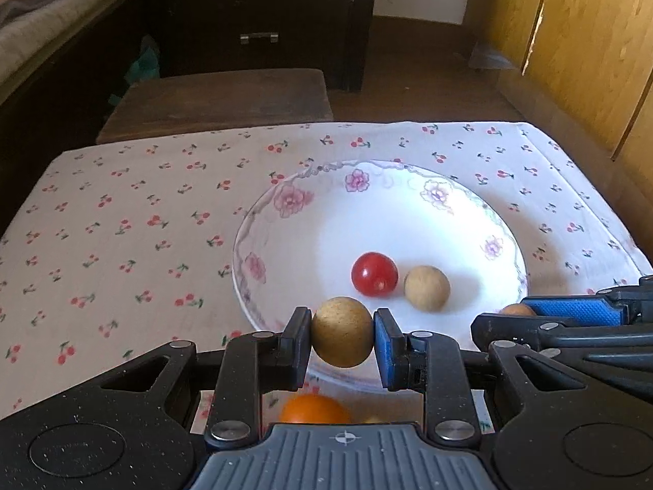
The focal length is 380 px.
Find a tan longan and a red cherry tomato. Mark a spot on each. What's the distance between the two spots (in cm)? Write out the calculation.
Tan longan: pixel (426, 288), depth ≈ 21.8 cm
Red cherry tomato: pixel (374, 274), depth ≈ 22.3 cm
Difference in the image plane ≈ 3.1 cm
Depth difference = 22.3 − 21.8 = 0.5 cm
Distance = √(difference in the image plane² + depth difference²) = √(3.1² + 0.5²) = 3.1 cm
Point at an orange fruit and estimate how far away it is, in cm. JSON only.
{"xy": [314, 409], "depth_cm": 16.1}
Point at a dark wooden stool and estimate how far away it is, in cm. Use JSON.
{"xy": [219, 102], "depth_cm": 41.2}
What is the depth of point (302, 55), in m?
0.871
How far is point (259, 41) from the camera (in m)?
0.820
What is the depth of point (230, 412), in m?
0.067
